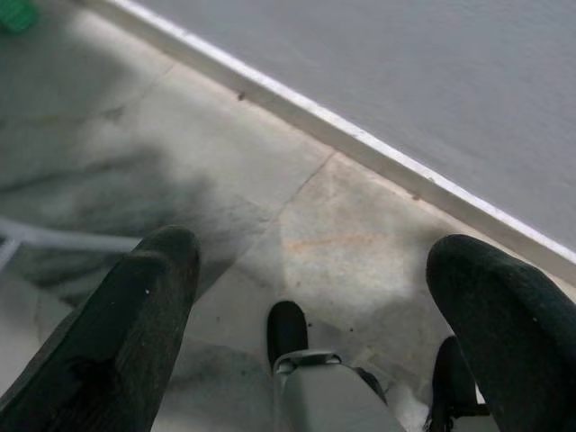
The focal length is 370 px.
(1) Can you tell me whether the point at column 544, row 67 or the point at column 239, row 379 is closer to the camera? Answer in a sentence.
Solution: The closer one is the point at column 544, row 67.
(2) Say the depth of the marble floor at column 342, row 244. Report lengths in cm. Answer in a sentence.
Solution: It's about 68.3 centimetres away.
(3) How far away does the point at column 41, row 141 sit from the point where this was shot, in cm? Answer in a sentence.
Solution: It's 83.7 centimetres away.
